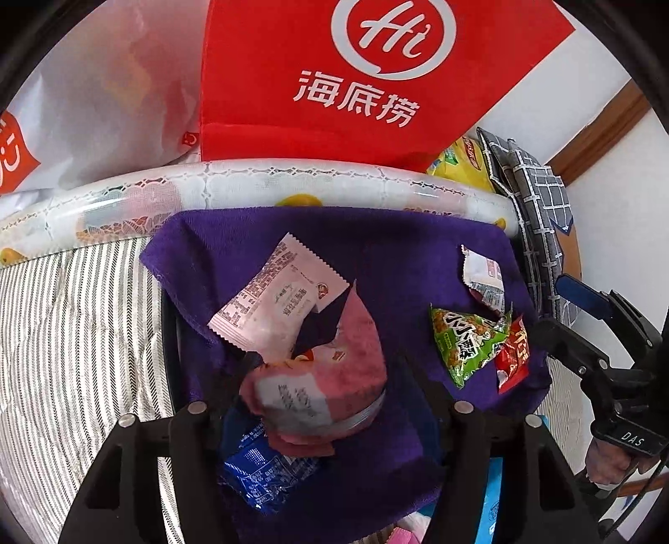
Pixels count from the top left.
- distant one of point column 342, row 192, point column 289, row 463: point column 342, row 192
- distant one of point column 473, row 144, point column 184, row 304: point column 473, row 144
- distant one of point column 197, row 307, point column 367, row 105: point column 367, row 105
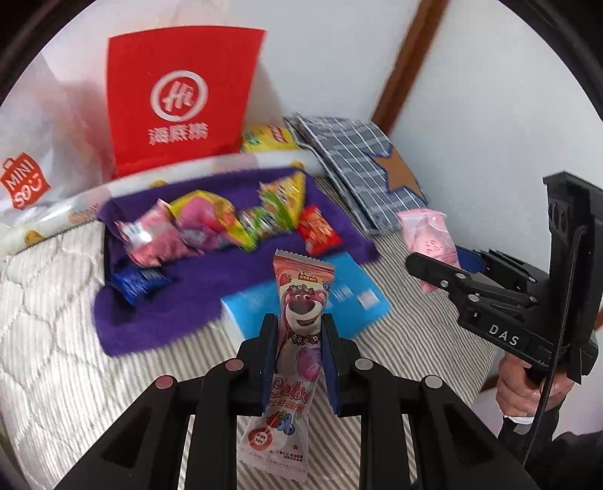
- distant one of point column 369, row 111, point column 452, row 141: point column 369, row 111
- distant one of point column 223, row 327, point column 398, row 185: point column 398, row 185
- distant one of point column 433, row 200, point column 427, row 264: point column 433, row 200
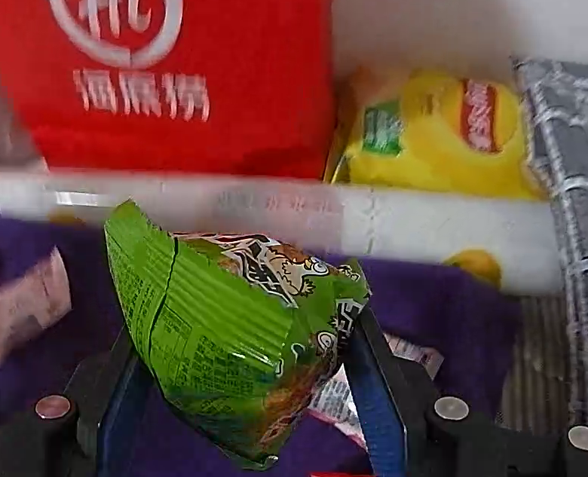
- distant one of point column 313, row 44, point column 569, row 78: point column 569, row 78
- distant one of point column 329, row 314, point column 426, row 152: point column 426, row 152
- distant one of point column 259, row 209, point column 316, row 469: point column 259, row 209
